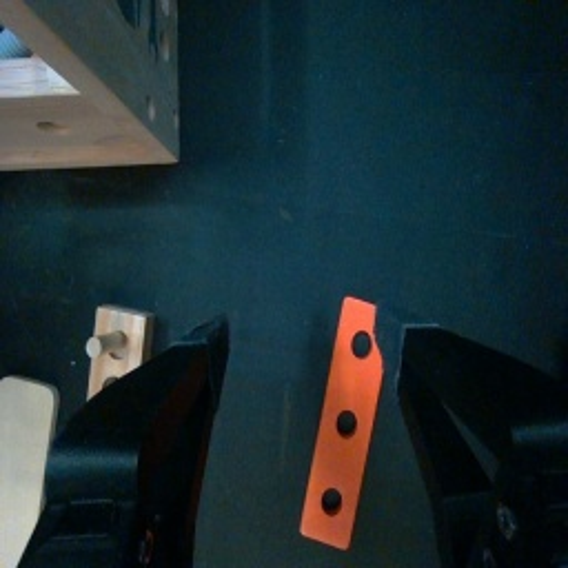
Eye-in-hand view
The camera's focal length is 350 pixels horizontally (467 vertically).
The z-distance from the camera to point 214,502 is 204 millimetres.
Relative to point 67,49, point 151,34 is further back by 62 millimetres.
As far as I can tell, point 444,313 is 192 millimetres from the camera.
